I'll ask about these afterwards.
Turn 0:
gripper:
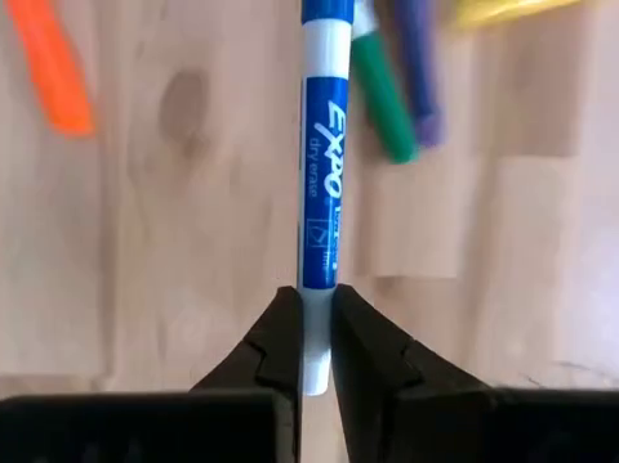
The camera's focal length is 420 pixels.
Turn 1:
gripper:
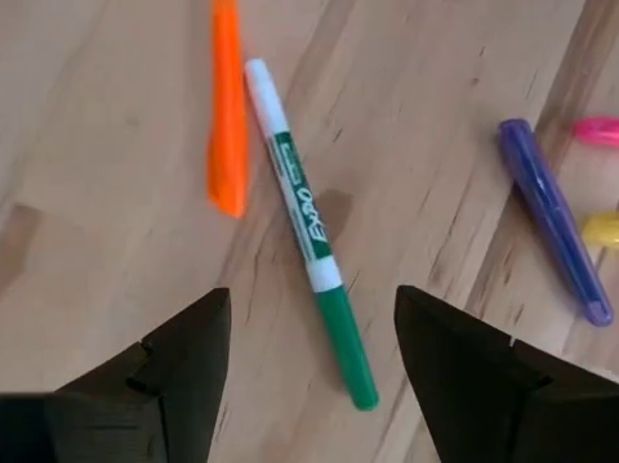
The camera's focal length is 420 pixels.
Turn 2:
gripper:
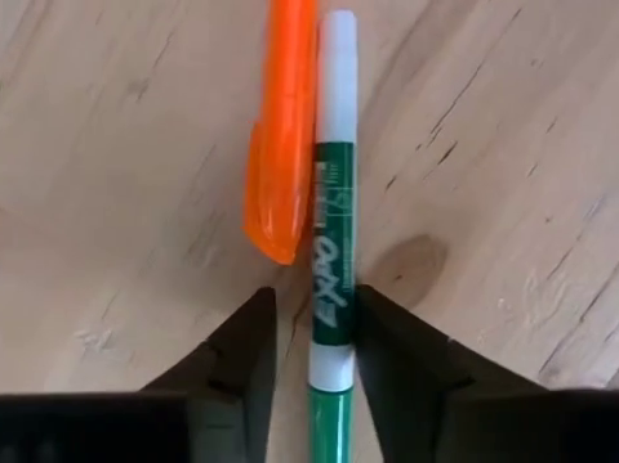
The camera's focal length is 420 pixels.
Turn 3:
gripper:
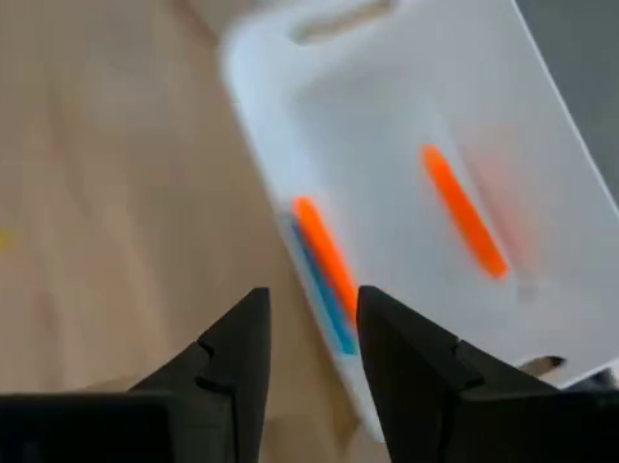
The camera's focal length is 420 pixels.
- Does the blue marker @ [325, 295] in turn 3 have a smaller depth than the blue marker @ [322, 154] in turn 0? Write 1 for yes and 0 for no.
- 0
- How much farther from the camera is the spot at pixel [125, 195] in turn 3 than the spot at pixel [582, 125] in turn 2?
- 6.0 inches
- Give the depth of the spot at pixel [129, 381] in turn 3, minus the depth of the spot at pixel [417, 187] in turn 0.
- 2.3 inches
